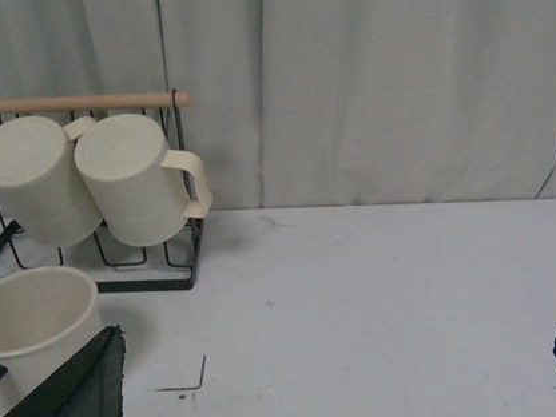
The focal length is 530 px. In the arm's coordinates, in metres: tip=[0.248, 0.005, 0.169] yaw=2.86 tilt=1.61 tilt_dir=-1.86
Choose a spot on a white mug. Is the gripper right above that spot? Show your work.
White mug: pixel (32, 317)
Where the gripper would land: below the image
Offset right in the image ≈ -0.205 m
Offset up in the image ≈ 0.250 m
Image right, in the arm's axes = (cos(yaw), sin(yaw)) = (cos(2.86), sin(2.86)) = (-0.961, 0.278)
Image up, in the arm's axes = (-sin(yaw), cos(yaw)) = (-0.278, -0.961)
Move = offset right * image right + offset up * image up = -0.205 * (-0.961, 0.278) + 0.250 * (-0.278, -0.961) = (0.128, -0.297) m
Goal = tip + move = (0.248, 0.005) + (0.128, -0.297) = (0.376, -0.292) m
Length of the move = sqrt(0.128^2 + (-0.297)^2) = 0.323 m
Lined up (within 0.02 m)? 0.323 >= 0.02, so no
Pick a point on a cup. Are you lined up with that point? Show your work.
Cup: pixel (128, 166)
Where the gripper would land: below the image
Offset right in the image ≈ -0.128 m
Offset up in the image ≈ 0.314 m
Image right, in the arm's axes = (cos(yaw), sin(yaw)) = (cos(2.86), sin(2.86)) = (-0.961, 0.278)
Image up, in the arm's axes = (-sin(yaw), cos(yaw)) = (-0.278, -0.961)
Move = offset right * image right + offset up * image up = -0.128 * (-0.961, 0.278) + 0.314 * (-0.278, -0.961) = (0.036, -0.337) m
Goal = tip + move = (0.248, 0.005) + (0.036, -0.337) = (0.284, -0.332) m
Length of the move = sqrt(0.036^2 + (-0.337)^2) = 0.339 m
Lined up (within 0.02 m)? 0.339 >= 0.02, so no
